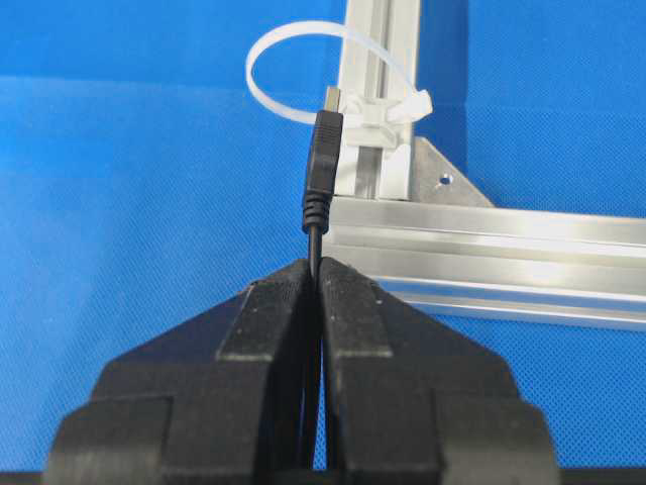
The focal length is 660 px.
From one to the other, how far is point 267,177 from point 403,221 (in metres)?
0.067

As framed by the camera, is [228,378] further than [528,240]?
No

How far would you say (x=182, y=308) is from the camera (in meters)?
0.236

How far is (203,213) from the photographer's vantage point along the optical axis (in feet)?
0.832

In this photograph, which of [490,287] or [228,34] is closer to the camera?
[490,287]

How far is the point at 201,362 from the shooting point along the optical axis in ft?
0.263

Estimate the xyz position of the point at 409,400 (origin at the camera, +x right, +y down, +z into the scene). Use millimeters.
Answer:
(10, 17, 73)

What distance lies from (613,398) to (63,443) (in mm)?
192

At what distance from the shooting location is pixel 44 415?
222 millimetres

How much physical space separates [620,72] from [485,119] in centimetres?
6.2

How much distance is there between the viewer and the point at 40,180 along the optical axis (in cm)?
26.4

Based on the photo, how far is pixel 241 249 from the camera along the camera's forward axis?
246 millimetres

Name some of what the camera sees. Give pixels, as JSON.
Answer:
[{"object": "wire", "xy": [321, 167]}]

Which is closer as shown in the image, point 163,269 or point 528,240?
point 528,240

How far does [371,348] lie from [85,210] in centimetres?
19.8

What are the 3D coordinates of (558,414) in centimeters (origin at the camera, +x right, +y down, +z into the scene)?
(7.7, 5.3, 21.1)

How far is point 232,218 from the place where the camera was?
9.92 inches

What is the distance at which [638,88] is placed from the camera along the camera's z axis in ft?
0.882
